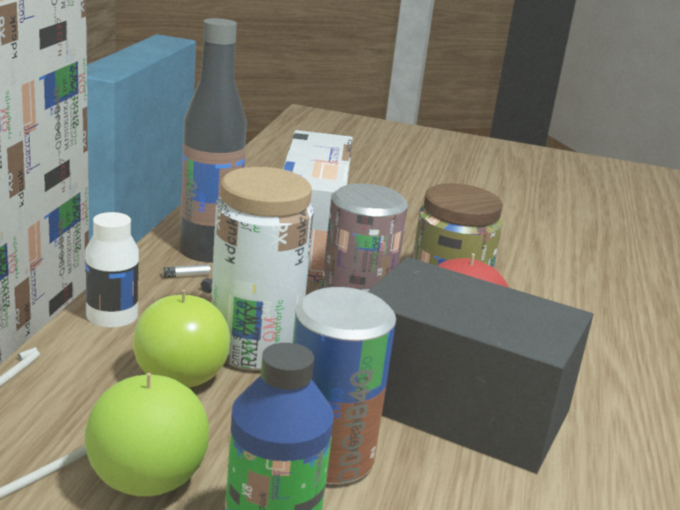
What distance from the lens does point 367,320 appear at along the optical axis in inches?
23.17

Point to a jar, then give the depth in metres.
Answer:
[260, 258], 0.695 metres

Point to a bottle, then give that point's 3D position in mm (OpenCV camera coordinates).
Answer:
(280, 436), at (-34, 103, 520)

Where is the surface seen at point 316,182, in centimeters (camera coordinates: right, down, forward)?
(-2.2, -6.9, 87.4)

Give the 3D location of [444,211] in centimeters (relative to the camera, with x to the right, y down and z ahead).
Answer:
(9.5, -4.0, 83.8)

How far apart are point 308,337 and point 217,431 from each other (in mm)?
133

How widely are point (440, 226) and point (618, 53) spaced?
131.98 inches

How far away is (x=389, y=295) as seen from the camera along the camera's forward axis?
2.270 feet

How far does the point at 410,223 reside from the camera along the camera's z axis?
1057mm

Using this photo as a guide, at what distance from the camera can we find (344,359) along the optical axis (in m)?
0.580

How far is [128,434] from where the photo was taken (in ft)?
1.834

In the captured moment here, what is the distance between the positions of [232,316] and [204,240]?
0.197m

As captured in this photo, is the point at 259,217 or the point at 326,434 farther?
the point at 259,217

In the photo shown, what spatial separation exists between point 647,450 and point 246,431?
34.2 cm

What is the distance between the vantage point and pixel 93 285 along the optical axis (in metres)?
0.769

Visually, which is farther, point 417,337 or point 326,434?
point 417,337

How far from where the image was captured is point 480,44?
420.1 centimetres

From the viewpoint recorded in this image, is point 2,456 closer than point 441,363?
Yes

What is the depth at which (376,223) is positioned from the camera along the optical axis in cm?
76.2
